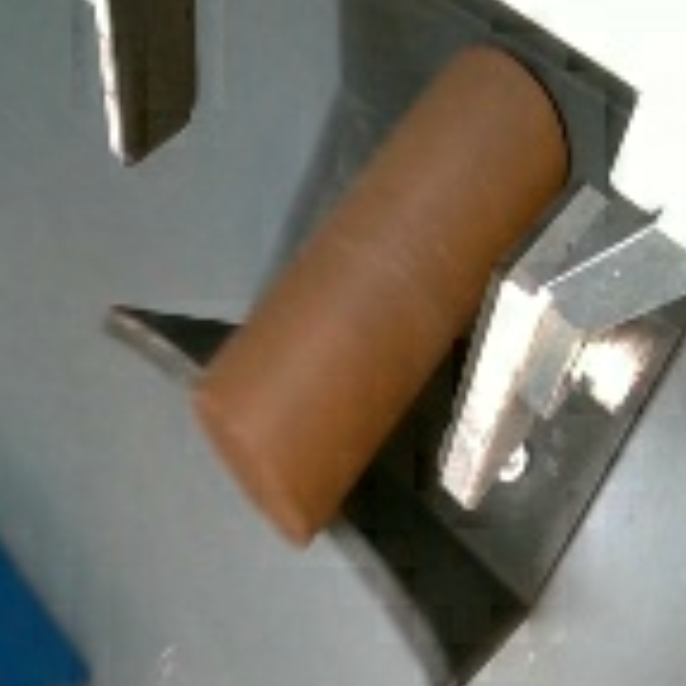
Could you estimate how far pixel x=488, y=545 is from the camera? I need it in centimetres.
It's about 22.7 cm away.

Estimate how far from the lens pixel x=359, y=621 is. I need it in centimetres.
25.2 cm from the camera.

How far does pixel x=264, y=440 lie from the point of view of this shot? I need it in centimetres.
Close to 16.1 cm.

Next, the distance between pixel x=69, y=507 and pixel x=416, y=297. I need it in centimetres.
About 20.2 cm, straight-line.

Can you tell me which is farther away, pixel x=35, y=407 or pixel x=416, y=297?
Pixel x=35, y=407 is further.

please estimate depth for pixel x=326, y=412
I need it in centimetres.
It's about 16.7 cm away.

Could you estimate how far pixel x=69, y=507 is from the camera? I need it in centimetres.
I'd say 31.3 cm.

